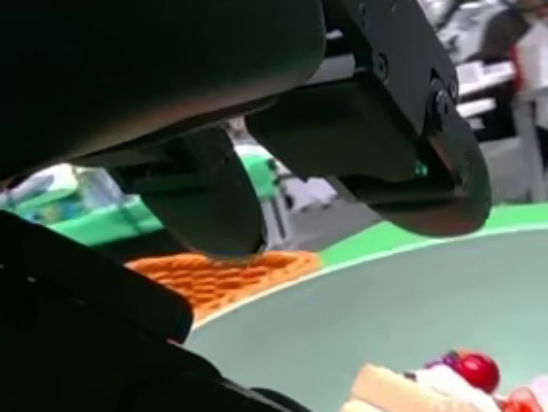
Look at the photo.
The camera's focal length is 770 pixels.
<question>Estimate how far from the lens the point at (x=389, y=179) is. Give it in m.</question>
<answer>0.17</answer>
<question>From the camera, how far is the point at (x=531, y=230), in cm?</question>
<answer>30</answer>
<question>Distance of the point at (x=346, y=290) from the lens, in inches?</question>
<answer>13</answer>
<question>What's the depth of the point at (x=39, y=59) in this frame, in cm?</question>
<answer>8</answer>
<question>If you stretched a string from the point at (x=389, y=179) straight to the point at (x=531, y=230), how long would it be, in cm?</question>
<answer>15</answer>
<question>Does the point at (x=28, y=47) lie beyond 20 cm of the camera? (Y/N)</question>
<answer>N.</answer>
